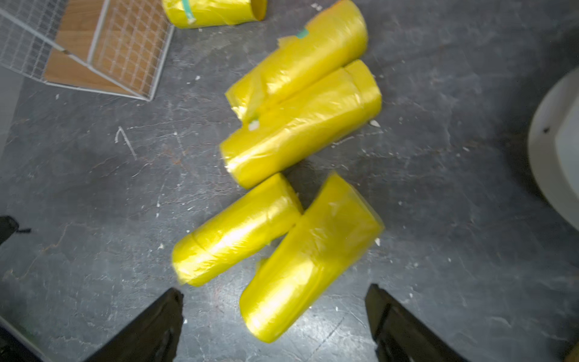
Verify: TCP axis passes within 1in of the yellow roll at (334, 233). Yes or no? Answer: No
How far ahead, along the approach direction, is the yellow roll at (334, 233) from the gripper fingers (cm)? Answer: Approximately 5.7cm.
